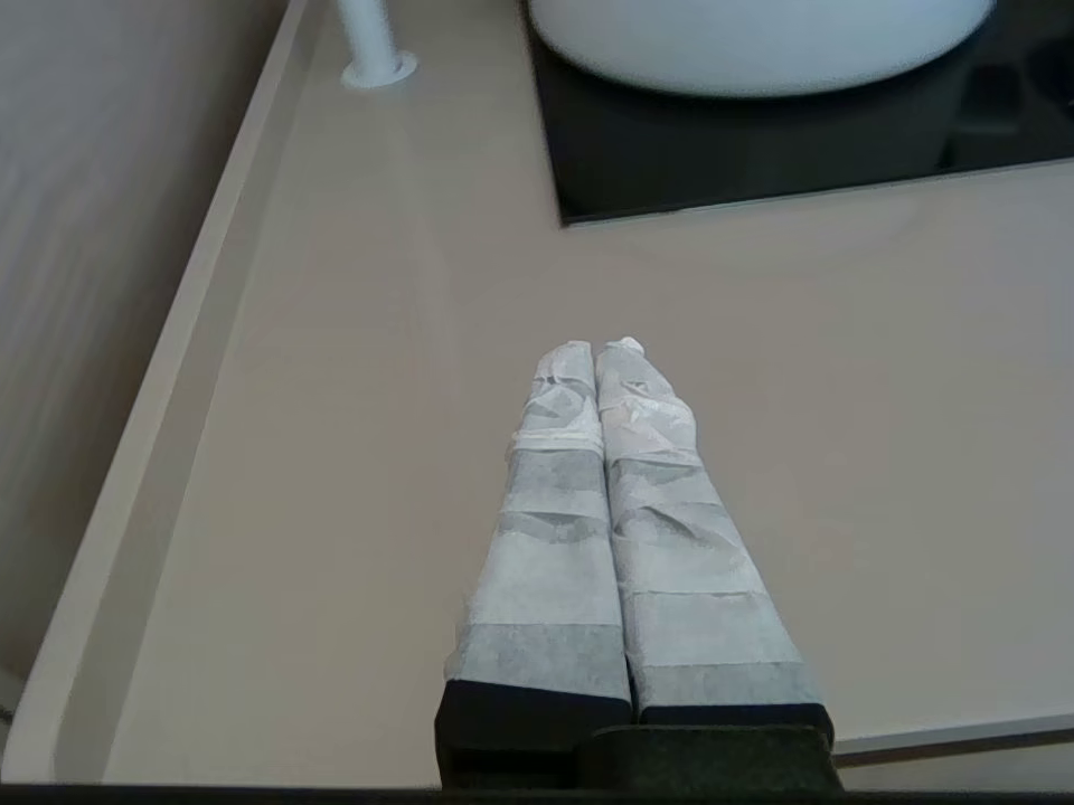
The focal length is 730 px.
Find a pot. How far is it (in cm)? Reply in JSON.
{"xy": [755, 46], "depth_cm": 41.8}
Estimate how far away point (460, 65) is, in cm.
52.7
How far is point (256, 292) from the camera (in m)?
0.39
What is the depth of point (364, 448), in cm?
31.1
